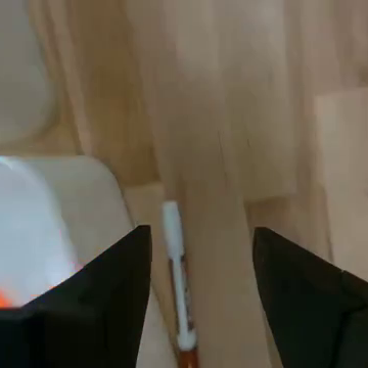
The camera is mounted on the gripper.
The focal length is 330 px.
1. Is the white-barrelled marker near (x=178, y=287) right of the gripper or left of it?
Left
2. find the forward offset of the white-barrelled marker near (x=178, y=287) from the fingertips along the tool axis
Approximately 73 mm
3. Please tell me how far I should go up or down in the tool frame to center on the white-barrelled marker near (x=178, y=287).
Down: 72 mm
